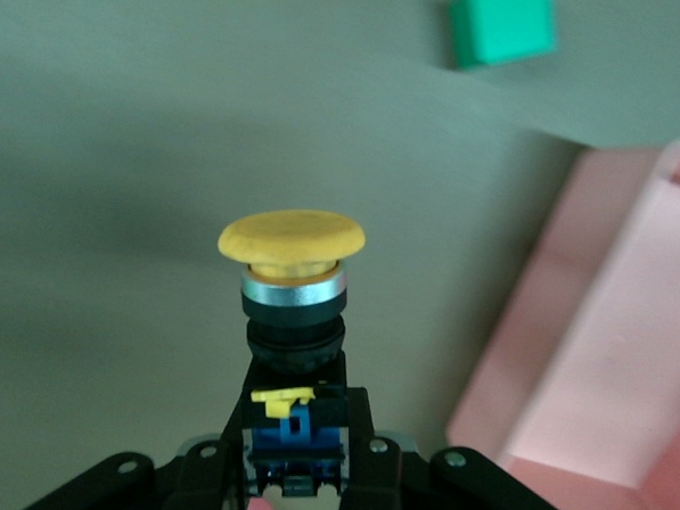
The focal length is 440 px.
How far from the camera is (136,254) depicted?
1.217 feet

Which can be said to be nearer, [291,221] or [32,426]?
[291,221]

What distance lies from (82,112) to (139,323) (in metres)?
0.183

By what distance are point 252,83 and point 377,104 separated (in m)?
0.098

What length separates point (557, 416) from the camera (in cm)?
44.2

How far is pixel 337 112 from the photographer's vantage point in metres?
0.344

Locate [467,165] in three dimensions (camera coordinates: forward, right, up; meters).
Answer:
(0.361, 0.104, 0.073)

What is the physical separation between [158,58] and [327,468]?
318 millimetres

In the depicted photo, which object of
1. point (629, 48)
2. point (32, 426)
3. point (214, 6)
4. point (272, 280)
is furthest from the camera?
point (32, 426)

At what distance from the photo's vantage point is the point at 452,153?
0.357 meters

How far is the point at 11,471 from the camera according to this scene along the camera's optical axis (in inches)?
17.07

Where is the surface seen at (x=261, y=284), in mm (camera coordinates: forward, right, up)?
(118, -21, -8)

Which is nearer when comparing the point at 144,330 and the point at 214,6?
the point at 214,6

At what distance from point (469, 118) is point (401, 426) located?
0.293 m

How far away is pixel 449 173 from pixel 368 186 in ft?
0.220

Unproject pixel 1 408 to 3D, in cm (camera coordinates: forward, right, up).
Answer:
(41.0, -32.1, -14.5)

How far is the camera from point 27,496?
0.444 m

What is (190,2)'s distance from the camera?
12.39 inches

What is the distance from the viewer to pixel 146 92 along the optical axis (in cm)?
33.2

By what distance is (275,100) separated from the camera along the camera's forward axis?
339 mm

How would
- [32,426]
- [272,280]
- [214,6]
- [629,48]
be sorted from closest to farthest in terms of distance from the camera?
1. [272,280]
2. [214,6]
3. [629,48]
4. [32,426]

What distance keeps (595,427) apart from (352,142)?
375 mm
